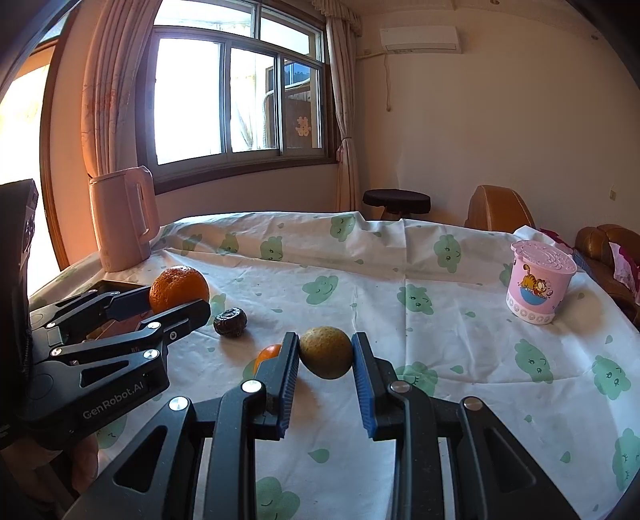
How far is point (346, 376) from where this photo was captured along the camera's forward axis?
0.195 m

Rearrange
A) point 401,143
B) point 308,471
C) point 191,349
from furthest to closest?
1. point 401,143
2. point 191,349
3. point 308,471

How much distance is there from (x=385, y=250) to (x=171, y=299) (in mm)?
300

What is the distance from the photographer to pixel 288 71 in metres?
1.540

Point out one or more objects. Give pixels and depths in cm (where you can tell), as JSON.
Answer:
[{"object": "small yellow-brown fruit", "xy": [326, 352], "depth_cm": 10.6}, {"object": "smaller orange", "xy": [267, 355]}, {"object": "pink lidded cup", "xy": [538, 286]}, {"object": "dark brown fruit", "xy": [230, 322], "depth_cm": 23.5}]

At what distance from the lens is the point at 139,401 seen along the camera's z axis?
2.81 inches

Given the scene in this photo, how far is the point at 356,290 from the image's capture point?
31.6cm

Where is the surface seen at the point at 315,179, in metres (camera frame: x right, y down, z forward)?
(-0.062, -0.852, 2.052)

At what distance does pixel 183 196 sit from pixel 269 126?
3.085 feet

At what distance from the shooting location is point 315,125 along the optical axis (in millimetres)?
2036

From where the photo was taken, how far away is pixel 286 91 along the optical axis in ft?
5.122

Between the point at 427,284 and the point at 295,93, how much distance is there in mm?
2171

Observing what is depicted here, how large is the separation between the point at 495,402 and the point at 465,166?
7.775 ft

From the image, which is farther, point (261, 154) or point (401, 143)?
point (401, 143)

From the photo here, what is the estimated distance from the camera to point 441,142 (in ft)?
6.195

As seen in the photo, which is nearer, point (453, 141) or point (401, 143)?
point (453, 141)

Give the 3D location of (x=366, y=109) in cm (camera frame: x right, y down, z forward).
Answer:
(45.7, -173.7, 211.4)

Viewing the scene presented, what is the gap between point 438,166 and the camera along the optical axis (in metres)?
2.009
